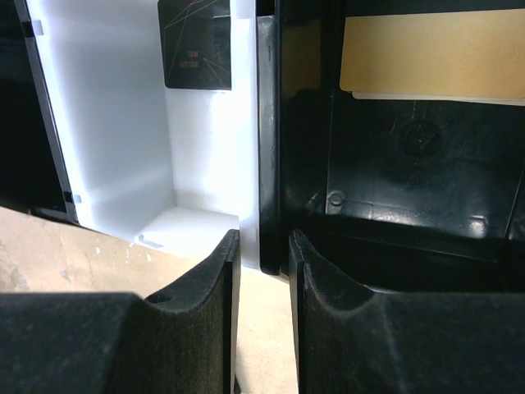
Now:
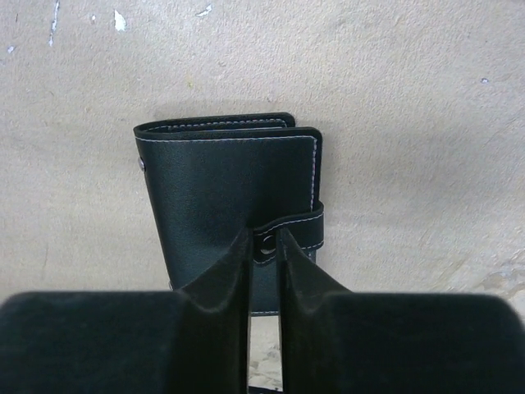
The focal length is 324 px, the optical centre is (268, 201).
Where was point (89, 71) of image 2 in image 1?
[139, 273]
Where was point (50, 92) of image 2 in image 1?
[126, 279]
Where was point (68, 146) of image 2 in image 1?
hidden
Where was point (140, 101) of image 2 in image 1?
[159, 287]
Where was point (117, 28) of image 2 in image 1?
[148, 260]
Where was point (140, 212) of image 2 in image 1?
hidden
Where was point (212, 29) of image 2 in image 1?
[180, 264]
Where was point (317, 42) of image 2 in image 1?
hidden
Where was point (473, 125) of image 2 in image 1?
hidden
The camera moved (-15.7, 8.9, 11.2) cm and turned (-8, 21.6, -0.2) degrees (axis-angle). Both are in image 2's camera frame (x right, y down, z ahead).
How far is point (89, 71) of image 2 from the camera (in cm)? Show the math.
In image 1: (139, 273)
Lens distortion: small
Without the rotation = (139, 273) rotated by (8, -21.6, 0.2) degrees = (-32, 238)
Parallax in y = 238 − 71 = 167 px
Pixels from centre = 238 − 201 = 37 px
Depth = (focal length × move down − pixels from centre × move ahead) / parallax = (324 × 8.9 − 37 × 11.2) / 167 = (2883.6 − 414.4) / 167 = 2469.2 / 167 = 14.8 cm
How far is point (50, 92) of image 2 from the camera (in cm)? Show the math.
In image 1: (126, 279)
Lens distortion: small
Without the rotation = (126, 279) rotated by (8, -21.6, 0.2) degrees = (-52, 247)
Parallax in y = 247 − 92 = 155 px
Pixels from centre = 247 − 201 = 46 px
Depth = (focal length × move down − pixels from centre × move ahead) / parallax = (324 × 8.9 − 46 × 11.2) / 155 = (2883.6 − 515.2) / 155 = 2368.4 / 155 = 15.3 cm
